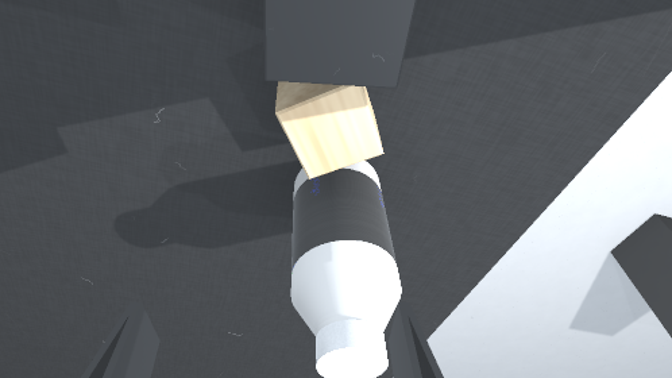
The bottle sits 17.7 centimeters from the camera.
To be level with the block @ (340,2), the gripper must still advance 9.1 centimeters.
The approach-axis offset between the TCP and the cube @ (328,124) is 10.4 centimeters.
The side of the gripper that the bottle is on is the right.
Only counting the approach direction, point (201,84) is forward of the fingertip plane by 14.2 centimeters.
